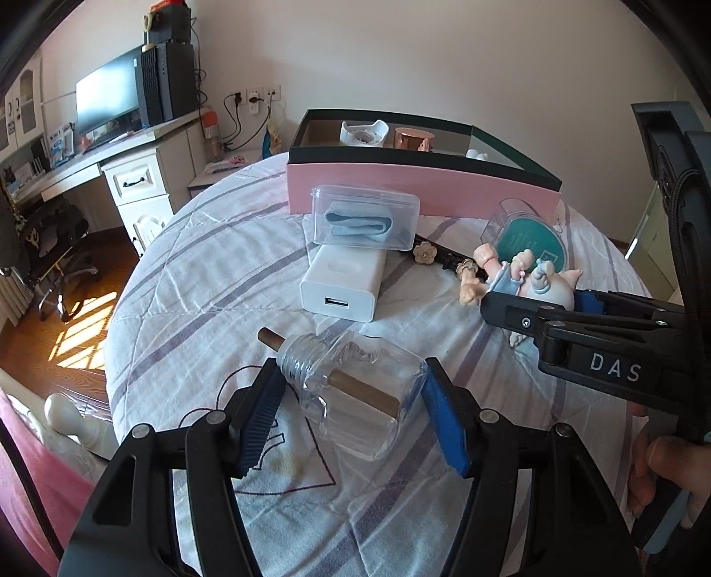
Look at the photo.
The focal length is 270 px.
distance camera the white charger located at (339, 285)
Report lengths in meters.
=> roughly 0.134 m
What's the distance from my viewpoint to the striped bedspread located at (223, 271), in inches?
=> roughly 6.4 in
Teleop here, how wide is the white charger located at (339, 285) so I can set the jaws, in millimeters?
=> roughly 38 mm
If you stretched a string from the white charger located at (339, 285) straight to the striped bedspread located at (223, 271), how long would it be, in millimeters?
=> roughly 82 mm
